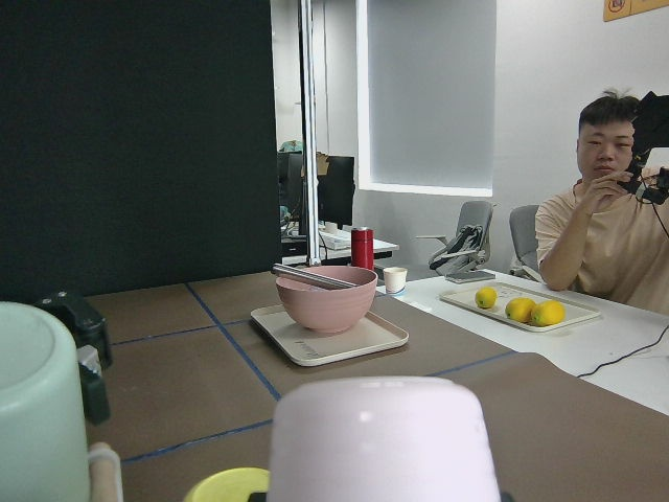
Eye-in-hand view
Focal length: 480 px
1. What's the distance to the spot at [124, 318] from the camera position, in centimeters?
104.1 cm.
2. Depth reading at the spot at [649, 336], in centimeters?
110.8 cm.
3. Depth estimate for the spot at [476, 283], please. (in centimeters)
159.8 cm.
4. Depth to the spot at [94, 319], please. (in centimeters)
34.3 cm.
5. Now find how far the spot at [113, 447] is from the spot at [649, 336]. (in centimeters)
112.2 cm.
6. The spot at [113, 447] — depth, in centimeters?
56.8 cm.
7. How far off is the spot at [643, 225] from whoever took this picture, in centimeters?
142.2 cm.
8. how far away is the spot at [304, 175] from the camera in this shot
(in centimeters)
143.8 cm.
